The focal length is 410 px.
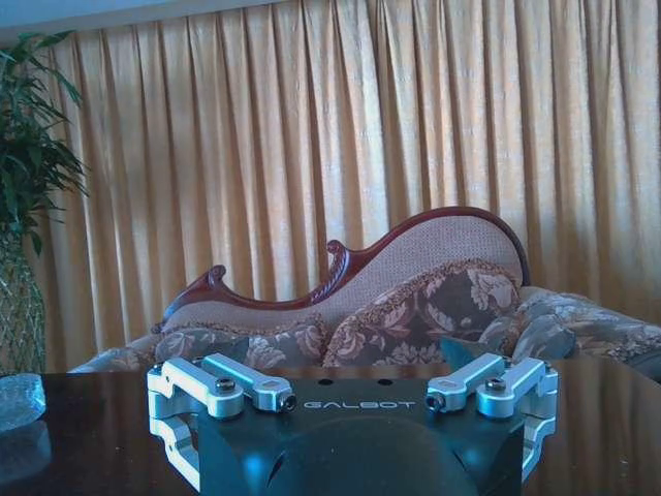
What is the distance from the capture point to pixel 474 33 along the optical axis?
87.11 inches

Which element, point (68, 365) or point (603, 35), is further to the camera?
point (68, 365)

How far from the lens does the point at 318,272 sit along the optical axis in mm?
2363

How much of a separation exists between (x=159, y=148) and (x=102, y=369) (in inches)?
57.72

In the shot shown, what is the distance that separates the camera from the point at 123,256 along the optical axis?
2510 millimetres

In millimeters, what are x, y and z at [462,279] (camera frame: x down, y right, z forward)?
(104, 495, 1470)

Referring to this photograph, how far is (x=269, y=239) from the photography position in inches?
94.83

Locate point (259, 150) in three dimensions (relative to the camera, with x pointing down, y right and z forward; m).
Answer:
(-0.591, -0.390, 2.372)

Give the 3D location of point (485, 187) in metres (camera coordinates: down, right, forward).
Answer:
(-0.355, 0.892, 2.251)

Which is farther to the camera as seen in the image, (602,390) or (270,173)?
(270,173)

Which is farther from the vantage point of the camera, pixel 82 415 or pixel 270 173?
pixel 270 173

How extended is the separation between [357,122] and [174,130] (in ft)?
3.638

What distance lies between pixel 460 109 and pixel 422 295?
128.0 cm

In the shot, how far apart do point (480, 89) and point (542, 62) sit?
0.345m

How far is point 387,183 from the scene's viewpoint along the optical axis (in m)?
2.241

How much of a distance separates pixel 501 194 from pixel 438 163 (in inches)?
15.29

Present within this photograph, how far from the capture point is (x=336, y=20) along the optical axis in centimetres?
226.6

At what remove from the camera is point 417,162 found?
228.5 cm

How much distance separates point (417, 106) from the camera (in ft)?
7.431

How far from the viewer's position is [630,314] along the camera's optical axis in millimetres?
2156

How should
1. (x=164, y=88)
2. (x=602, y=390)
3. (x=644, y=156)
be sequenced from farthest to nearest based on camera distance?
(x=164, y=88), (x=644, y=156), (x=602, y=390)

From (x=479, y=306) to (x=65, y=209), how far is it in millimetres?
2456

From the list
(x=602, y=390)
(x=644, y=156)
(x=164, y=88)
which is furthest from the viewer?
(x=164, y=88)
